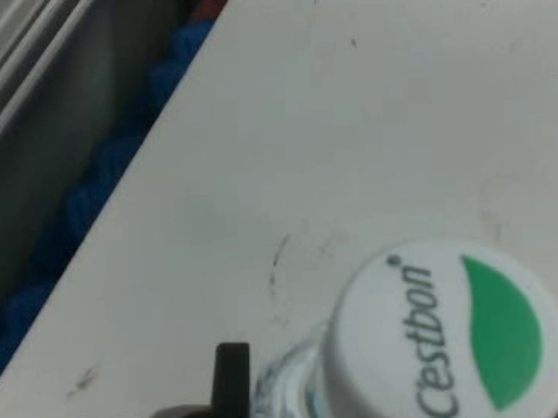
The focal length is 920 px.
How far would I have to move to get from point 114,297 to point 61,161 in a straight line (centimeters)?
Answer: approx 36.4 centimeters
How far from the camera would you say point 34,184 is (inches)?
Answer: Roughly 30.9 inches.
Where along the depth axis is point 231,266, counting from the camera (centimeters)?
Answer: Estimated at 50.1 centimeters.
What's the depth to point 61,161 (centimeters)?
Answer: That's 82.5 centimeters.
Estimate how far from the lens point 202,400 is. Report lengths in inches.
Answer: The depth is 18.1 inches.
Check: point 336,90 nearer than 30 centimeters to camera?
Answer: no
